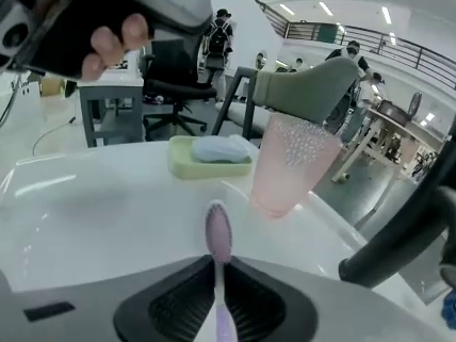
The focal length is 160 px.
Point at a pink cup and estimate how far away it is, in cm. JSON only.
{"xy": [298, 150], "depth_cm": 13.6}
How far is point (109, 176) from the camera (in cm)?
17.2
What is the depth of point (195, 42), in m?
1.294
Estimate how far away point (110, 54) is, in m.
0.078
